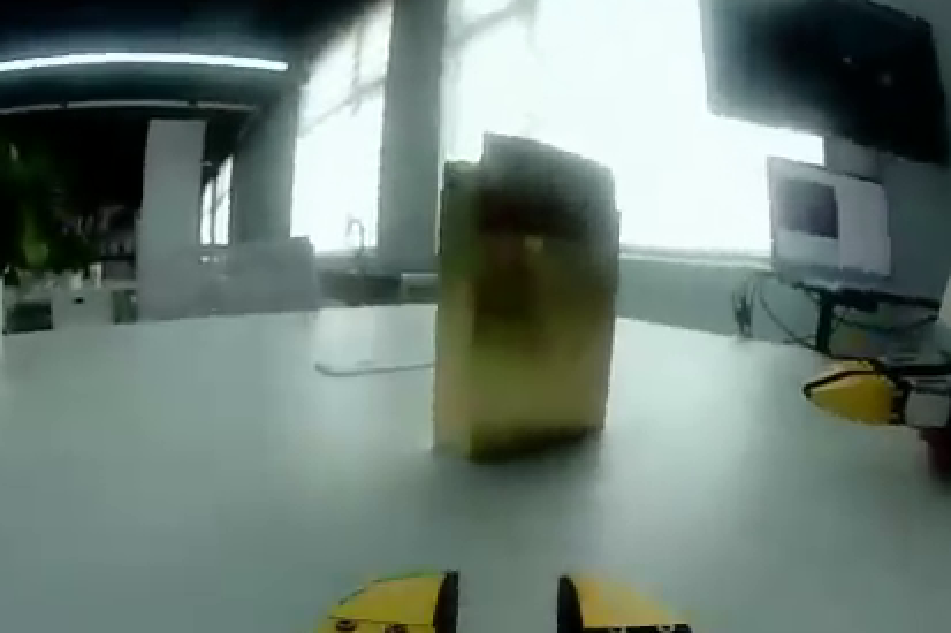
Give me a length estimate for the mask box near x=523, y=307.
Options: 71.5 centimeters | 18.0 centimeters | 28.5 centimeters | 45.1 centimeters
18.0 centimeters
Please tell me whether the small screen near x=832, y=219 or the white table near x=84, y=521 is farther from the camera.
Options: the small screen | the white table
the small screen
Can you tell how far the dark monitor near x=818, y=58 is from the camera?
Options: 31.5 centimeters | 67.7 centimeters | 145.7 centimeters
67.7 centimeters
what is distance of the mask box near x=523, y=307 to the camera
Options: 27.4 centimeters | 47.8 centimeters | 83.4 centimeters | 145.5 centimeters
27.4 centimeters
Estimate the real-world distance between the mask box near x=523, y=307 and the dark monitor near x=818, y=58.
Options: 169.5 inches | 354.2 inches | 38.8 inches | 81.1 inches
38.8 inches
